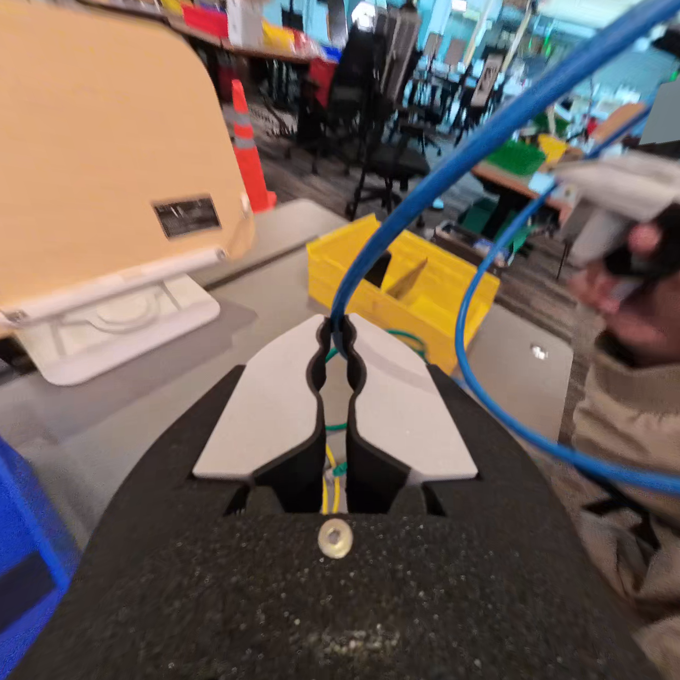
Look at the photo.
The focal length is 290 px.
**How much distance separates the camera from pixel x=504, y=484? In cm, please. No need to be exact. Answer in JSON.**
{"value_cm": 6}

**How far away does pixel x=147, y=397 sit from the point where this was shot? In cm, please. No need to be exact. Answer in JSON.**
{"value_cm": 35}

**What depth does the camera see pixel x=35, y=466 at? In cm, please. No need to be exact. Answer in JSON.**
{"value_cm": 28}

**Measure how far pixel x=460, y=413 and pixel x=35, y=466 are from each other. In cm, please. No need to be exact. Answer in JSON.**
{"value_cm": 41}

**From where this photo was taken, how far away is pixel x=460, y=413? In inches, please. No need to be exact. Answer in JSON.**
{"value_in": 3}

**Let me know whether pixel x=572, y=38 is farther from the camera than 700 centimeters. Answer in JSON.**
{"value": false}

